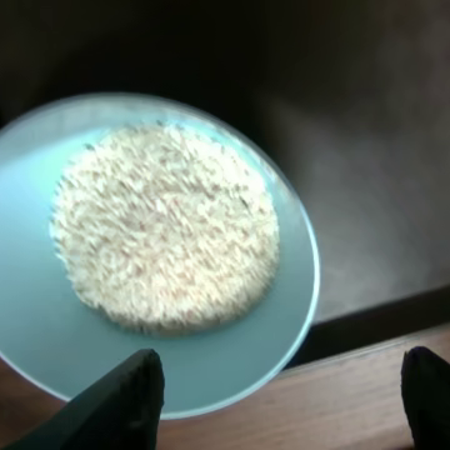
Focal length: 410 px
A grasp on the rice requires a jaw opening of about 91 millimeters.
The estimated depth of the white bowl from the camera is 147 millimeters.
